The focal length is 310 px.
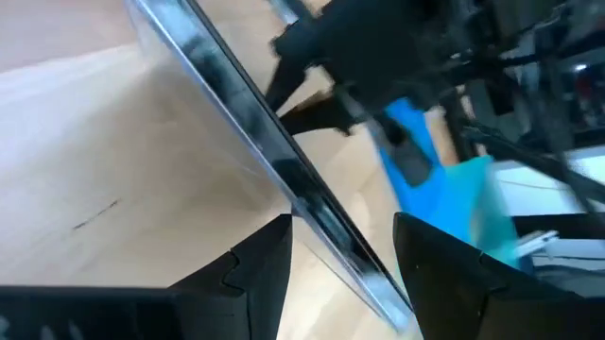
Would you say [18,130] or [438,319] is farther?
[18,130]

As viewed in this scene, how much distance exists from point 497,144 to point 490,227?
0.468ft

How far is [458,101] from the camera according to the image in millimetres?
542

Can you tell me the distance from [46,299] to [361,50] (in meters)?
0.14

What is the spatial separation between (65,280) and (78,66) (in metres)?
0.11

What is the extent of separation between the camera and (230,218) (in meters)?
0.21

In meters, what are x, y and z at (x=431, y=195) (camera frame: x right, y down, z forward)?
(0.176, 0.030, 0.425)

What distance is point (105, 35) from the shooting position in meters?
0.17

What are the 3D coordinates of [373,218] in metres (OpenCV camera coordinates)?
(0.075, 0.049, 0.333)

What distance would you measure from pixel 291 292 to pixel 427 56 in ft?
0.61

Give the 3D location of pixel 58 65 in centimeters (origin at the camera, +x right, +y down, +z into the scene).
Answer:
(-12.3, -5.4, 15.1)

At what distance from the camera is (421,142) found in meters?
0.43

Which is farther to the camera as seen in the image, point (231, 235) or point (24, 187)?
point (231, 235)

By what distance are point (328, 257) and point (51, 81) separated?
225 mm

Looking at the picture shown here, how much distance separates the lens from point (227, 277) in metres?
0.06

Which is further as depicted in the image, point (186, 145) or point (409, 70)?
point (186, 145)

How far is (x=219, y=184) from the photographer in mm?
206

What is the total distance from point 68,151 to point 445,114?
1.781 ft

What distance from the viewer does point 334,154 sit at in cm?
30.0

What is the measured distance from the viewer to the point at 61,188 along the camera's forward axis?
5.70 inches

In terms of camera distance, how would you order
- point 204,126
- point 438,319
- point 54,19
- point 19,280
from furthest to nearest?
point 204,126, point 54,19, point 19,280, point 438,319

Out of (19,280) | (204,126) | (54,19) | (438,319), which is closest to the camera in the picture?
(438,319)

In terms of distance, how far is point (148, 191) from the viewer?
6.80 inches
